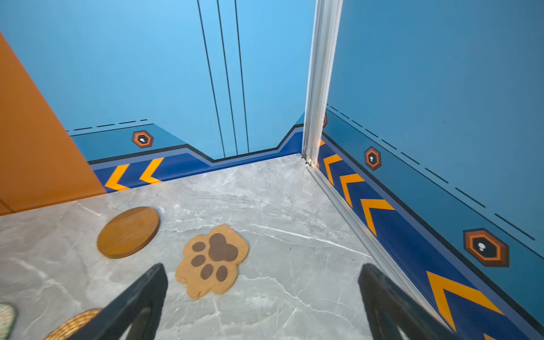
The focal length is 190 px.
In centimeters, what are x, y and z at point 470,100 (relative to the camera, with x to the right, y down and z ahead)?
(25.0, -7.3, 23.3)

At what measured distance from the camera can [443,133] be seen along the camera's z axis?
0.265 metres

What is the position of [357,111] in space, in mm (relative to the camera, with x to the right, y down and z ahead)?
(199, -107, 412)

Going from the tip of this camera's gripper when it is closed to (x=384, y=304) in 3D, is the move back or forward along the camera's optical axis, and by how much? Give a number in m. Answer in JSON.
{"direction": "back", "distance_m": 0.019}

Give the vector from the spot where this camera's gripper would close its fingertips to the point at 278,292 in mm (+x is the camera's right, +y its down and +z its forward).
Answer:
(21, 139, 208)

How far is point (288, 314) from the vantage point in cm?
27.9

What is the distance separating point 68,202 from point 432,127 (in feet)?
2.492

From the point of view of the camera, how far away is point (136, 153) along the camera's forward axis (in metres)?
0.483

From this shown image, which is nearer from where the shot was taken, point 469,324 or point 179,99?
point 469,324

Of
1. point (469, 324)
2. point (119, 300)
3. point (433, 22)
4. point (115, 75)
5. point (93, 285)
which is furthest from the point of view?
point (115, 75)

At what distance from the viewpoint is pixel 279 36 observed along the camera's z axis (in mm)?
441

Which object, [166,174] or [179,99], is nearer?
[179,99]

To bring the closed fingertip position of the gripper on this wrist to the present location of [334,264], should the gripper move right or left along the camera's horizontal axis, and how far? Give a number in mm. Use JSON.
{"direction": "right", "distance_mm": 122}

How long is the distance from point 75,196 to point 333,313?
644mm

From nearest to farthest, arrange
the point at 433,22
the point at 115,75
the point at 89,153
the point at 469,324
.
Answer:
1. the point at 433,22
2. the point at 469,324
3. the point at 115,75
4. the point at 89,153

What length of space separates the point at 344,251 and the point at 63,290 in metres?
0.478

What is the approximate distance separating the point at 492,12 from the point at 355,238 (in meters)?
0.339

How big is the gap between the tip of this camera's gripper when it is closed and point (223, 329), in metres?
0.248

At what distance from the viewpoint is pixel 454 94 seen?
0.246 meters

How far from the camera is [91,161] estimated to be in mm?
463

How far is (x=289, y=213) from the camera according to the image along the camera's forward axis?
1.387 ft

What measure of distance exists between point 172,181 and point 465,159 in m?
0.576

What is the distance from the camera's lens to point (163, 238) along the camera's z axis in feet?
1.262

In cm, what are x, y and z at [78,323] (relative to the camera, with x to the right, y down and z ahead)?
(-26.6, 21.2, 27.0)

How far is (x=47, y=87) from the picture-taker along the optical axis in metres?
0.367

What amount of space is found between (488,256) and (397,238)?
13.3 cm

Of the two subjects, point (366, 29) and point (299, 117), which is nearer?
point (366, 29)
